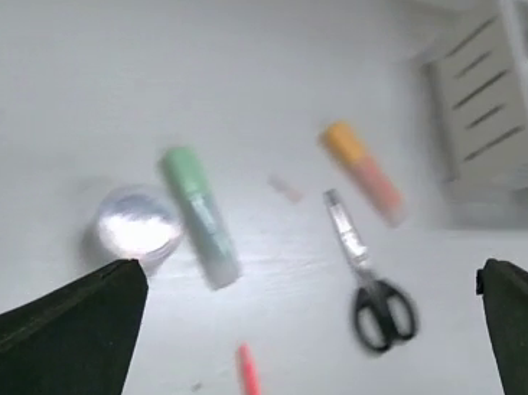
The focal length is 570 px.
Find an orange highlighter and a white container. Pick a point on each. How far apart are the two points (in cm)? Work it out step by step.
Orange highlighter: pixel (362, 166), depth ≈ 55.1 cm
White container: pixel (518, 92), depth ≈ 53.9 cm
Gap across the image ≈ 16.4 cm
Depth gap = 55.1 − 53.9 = 1.2 cm
Distance = √(gap across the image² + depth gap²) = √(16.4² + 1.2²) = 16.4 cm
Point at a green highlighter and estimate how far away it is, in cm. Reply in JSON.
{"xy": [202, 234], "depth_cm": 45.3}
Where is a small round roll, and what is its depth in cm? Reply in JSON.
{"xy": [136, 224], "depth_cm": 39.4}
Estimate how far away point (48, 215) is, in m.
0.41
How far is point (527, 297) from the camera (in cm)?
11.8
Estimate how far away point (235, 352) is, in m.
0.44
